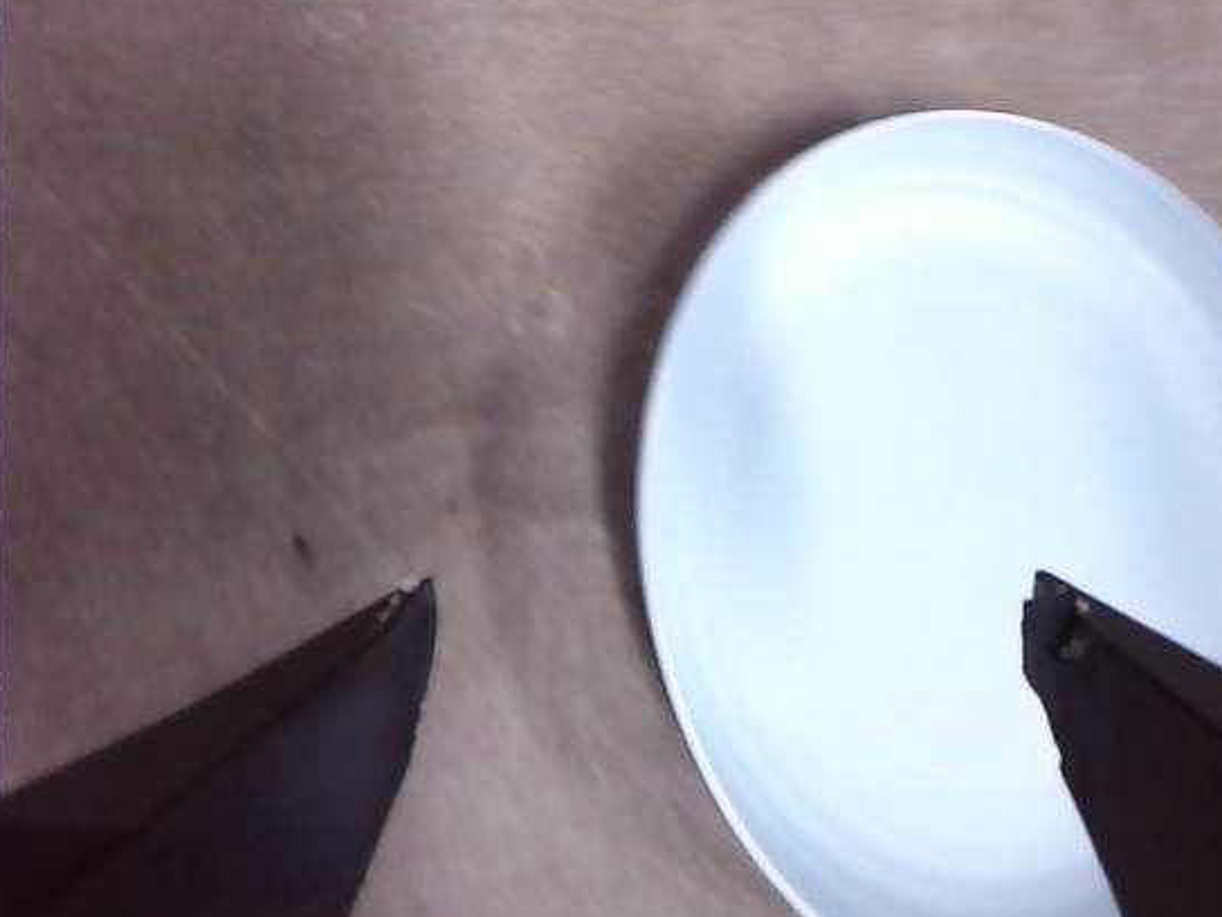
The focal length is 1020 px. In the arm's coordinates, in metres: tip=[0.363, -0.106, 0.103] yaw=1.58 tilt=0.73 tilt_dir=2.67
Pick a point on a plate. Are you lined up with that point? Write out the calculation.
Plate: at (982, 518)
Spot straight below the gripper: (565, 644)
Error right in the picture ≈ 0.104 m
Error up in the picture ≈ 0.032 m
Picture right, in the arm's axes = (cos(yaw), sin(yaw)) = (cos(1.58), sin(1.58)) = (-0.009, 1.000)
Picture up, in the arm's axes = (-sin(yaw), cos(yaw)) = (-1.000, -0.009)
Move = error right · picture right + error up · picture up = 0.104 · (-0.009, 1.000) + 0.032 · (-1.000, -0.009) = (-0.033, 0.104) m
New position = tip + move = (0.363, -0.106) + (-0.033, 0.104) = (0.330, -0.002) m
Distance to move = √((-0.033)² + 0.104²) = 0.109 m
Lined up (within 0.02 m)? 0.109 ≥ 0.02, so no
